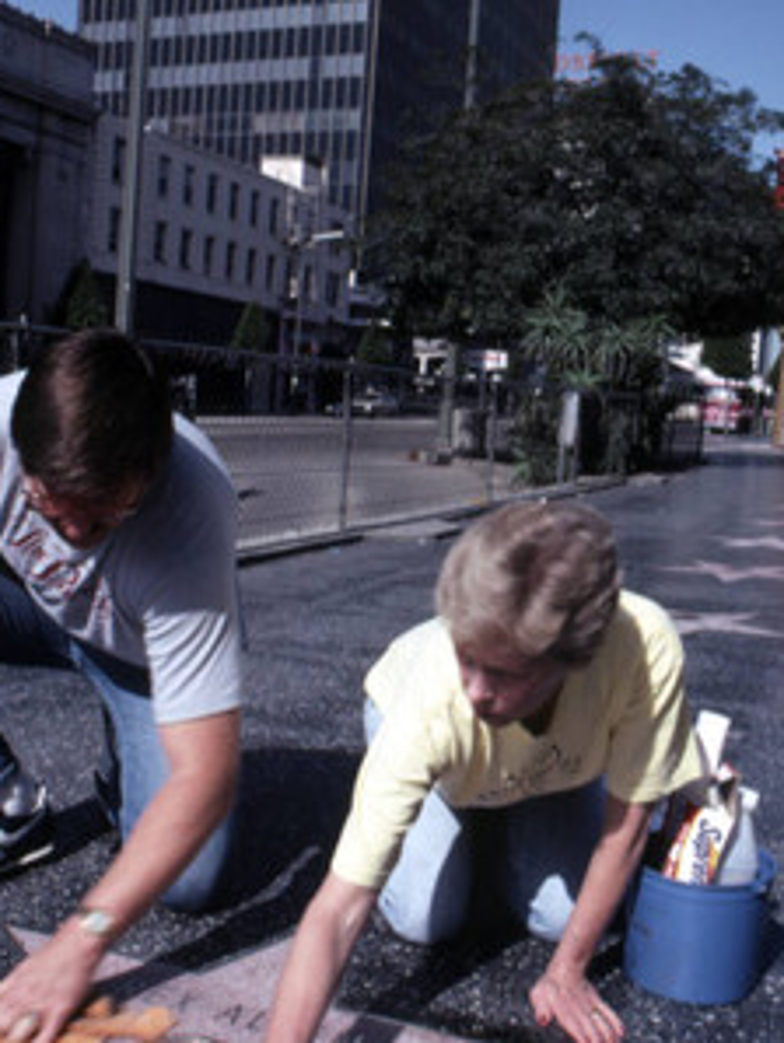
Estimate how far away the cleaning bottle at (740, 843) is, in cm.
257.2
